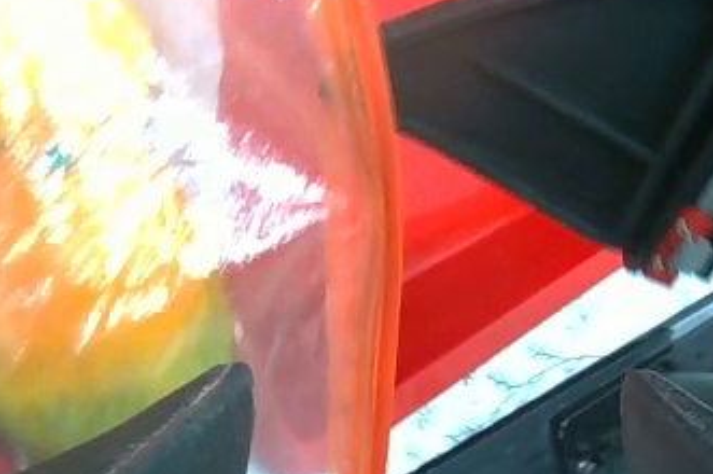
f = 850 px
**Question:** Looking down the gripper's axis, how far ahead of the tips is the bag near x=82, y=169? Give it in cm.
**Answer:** approximately 4.1 cm

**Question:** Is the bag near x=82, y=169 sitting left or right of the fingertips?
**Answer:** left

